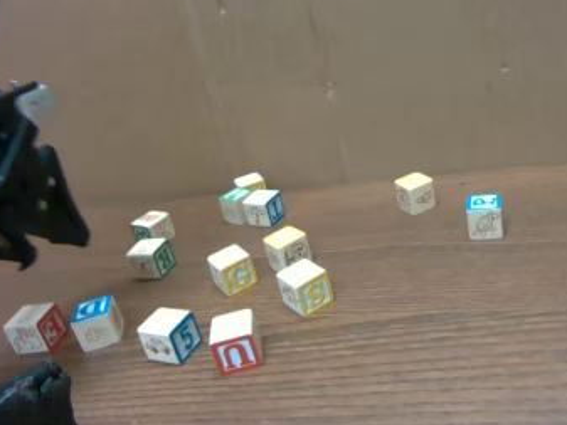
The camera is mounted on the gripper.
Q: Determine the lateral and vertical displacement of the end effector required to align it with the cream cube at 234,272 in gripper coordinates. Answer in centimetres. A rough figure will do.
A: left: 11cm and down: 19cm
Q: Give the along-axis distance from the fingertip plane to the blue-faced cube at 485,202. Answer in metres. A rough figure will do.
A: 0.36m
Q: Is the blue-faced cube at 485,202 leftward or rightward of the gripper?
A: right
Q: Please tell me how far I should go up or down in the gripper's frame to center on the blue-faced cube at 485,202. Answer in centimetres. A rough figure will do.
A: down: 14cm
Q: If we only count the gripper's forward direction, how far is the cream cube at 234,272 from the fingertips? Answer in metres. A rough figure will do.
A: 0.33m
